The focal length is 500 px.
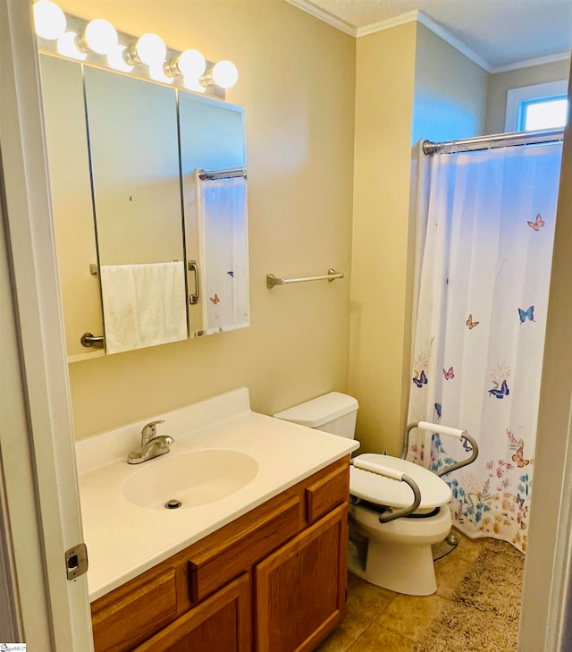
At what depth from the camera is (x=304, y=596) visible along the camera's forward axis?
1.67 metres

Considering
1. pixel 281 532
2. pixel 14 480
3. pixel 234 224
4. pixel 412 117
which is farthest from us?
pixel 412 117

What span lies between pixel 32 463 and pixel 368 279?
2.02 metres

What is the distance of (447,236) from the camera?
2.40 metres

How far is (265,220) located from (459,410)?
133 cm

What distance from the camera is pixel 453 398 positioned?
2.48 metres

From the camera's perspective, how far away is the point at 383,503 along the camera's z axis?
202cm

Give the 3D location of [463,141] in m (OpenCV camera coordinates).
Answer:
(0.80, -0.83, 2.28)

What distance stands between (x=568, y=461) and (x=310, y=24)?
212cm

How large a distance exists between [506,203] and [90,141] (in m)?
1.75

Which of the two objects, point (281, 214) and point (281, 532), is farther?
point (281, 214)

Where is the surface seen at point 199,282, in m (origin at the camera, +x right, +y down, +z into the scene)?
(-0.31, -0.16, 1.82)

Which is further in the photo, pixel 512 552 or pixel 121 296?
pixel 512 552

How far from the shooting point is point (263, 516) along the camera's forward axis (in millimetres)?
1462

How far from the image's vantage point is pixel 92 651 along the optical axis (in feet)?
2.97

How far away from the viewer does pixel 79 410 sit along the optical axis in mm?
1537

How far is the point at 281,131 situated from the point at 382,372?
125cm

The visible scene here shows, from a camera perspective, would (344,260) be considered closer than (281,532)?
No

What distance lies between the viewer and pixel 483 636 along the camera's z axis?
6.25 ft

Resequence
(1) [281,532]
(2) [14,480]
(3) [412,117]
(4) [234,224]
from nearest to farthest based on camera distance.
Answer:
(2) [14,480] < (1) [281,532] < (4) [234,224] < (3) [412,117]

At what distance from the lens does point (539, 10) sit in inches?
84.6

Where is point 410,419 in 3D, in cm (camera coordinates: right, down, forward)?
(63, 47, 256)

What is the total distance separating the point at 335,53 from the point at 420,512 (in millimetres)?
2051
